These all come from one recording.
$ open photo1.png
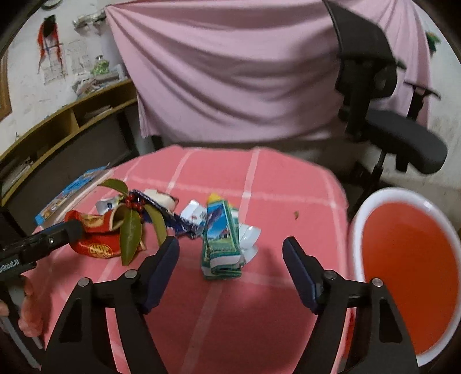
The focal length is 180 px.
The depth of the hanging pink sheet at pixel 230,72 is 71.2 centimetres.
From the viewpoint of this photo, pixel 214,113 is 87.2 centimetres away.
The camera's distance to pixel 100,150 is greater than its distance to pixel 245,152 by 72.7 centimetres.
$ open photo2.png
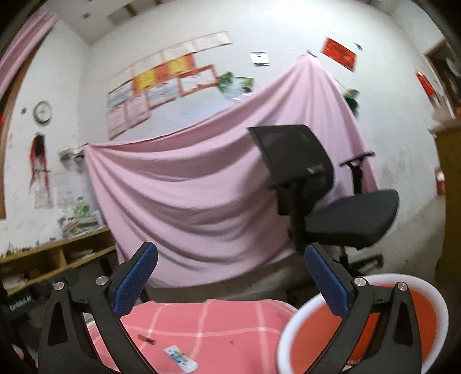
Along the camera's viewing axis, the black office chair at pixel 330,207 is 72.1 centimetres out.
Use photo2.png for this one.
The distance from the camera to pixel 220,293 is 102.7 centimetres.
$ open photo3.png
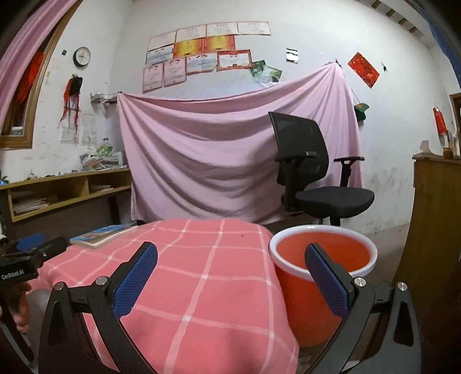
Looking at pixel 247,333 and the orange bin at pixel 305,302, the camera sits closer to pixel 247,333.
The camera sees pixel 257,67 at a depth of 110.8 centimetres.
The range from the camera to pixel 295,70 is 108.2 centimetres.
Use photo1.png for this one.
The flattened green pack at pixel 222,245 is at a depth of 13.5 centimetres.
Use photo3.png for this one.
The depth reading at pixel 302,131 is 100.9 centimetres.
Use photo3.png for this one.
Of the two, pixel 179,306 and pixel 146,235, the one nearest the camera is pixel 179,306.
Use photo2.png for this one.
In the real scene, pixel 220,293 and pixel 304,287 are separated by 54.3 centimetres, point to point.
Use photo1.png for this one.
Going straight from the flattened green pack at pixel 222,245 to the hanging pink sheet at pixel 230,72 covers 84.6 centimetres.
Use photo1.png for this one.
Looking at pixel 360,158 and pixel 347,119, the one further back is pixel 360,158.
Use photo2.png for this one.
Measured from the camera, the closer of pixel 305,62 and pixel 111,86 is pixel 305,62.
